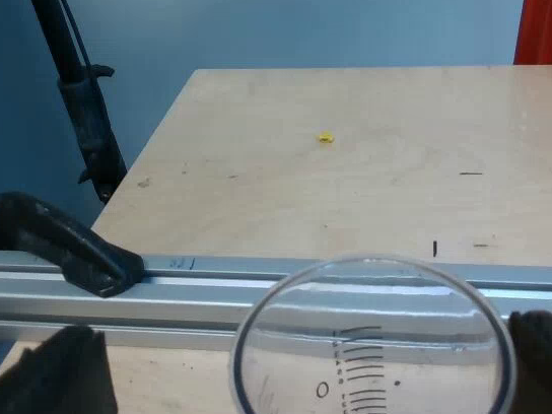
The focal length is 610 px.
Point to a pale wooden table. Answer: (380,166)
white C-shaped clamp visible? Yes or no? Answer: No
